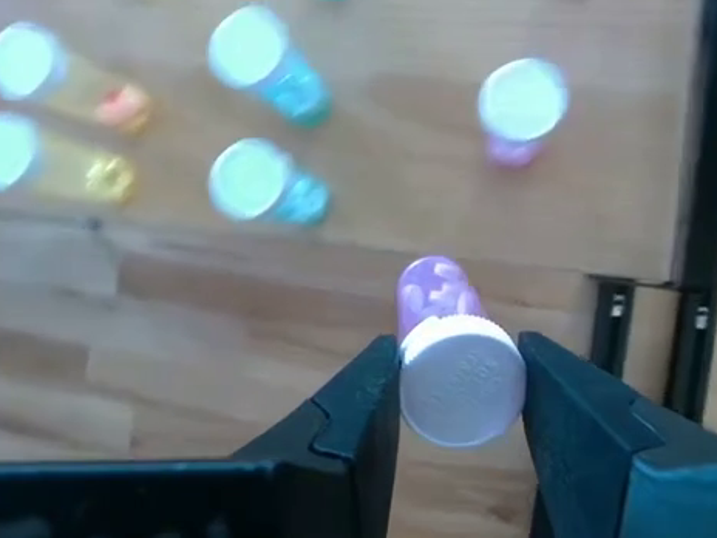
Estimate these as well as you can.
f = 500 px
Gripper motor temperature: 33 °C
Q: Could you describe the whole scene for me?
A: A dark gripper holds a translucent purple bottle by its white cap above a wood-patterned surface. Beyond it, more white-capped bottles in yellow, blue and purple stand on a light brown surface. Some black hardware is visible on the right side.
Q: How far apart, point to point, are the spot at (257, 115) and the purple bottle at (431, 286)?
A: 16 cm
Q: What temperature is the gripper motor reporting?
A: 33 °C
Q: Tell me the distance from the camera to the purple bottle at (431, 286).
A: 13 cm
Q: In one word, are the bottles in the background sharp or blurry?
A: Blurry
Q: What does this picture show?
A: It shows a gripper holding a purple bottle with a white lid, with several other colourful capped bottles in the background.
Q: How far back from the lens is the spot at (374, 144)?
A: 23 cm
